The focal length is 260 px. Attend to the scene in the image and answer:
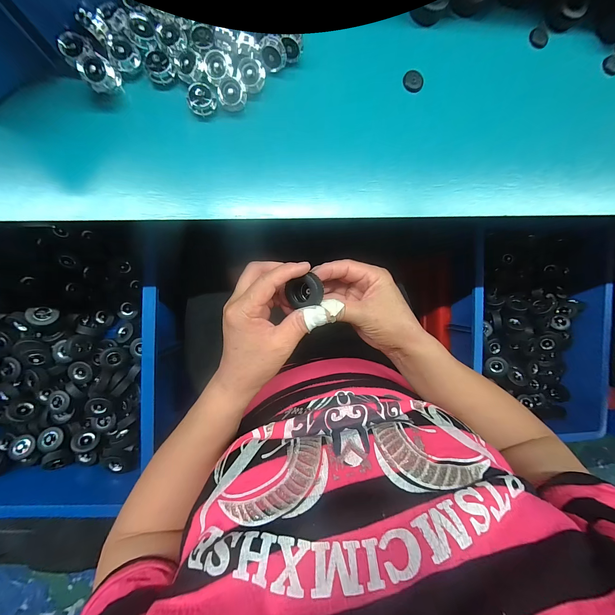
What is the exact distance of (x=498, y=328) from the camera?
51.3 centimetres

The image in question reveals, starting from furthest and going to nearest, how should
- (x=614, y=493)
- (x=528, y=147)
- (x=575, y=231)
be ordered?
1. (x=575, y=231)
2. (x=528, y=147)
3. (x=614, y=493)

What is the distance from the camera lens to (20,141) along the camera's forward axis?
0.240 meters

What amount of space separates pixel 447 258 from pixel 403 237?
117mm

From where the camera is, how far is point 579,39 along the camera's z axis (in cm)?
31.5

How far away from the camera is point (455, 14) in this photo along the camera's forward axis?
0.289 meters

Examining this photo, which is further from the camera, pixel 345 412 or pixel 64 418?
pixel 64 418

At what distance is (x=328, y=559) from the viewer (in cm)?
15.7

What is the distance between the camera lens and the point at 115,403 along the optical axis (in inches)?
17.03

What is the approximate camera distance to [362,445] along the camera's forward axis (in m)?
0.215

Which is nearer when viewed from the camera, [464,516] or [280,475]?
[464,516]

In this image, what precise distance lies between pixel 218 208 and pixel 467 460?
0.972 feet

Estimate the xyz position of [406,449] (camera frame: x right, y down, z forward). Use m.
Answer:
(0.078, 0.112, 0.208)

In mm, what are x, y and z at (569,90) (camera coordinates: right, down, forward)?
(315, -261, 318)

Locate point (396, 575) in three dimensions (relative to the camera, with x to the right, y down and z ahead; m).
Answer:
(0.048, 0.145, 0.143)

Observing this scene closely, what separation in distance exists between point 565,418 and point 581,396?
0.071 m

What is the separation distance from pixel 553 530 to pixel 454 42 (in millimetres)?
448

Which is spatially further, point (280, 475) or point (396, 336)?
point (396, 336)

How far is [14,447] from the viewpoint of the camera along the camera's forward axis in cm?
42.1

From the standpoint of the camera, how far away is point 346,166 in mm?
267

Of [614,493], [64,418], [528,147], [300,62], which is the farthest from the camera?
[64,418]

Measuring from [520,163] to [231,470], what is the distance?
0.430 meters

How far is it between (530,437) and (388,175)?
0.313 m
